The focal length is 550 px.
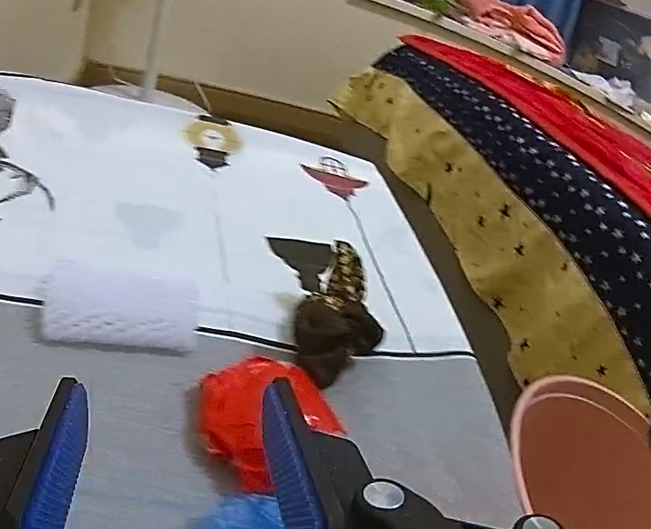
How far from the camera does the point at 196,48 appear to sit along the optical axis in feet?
4.856

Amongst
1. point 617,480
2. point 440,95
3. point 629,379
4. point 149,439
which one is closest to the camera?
point 149,439

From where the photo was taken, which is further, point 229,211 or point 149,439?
point 229,211

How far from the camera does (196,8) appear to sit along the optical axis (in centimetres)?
140.8

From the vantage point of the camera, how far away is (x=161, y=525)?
0.211 meters

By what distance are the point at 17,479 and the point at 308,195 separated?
18.27 inches

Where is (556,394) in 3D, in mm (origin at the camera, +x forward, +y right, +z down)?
(439, 208, 110)

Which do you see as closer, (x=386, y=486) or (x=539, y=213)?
(x=386, y=486)

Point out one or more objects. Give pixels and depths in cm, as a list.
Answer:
- white foam sheet (121, 309): 29.0 cm
- crumpled red plastic bag (233, 419): 25.1 cm
- dark patterned wad (333, 320): 31.9 cm

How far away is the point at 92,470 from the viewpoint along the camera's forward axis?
218 mm

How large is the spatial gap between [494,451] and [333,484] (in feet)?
0.904

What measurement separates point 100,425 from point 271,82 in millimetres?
1514

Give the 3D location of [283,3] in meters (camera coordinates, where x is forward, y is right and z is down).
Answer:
(1.472, -0.089, -0.762)

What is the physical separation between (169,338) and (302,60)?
1.459 m

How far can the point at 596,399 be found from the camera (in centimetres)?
45.2

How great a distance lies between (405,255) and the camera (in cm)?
49.1

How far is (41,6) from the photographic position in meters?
0.779

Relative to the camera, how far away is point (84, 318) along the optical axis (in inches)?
10.84
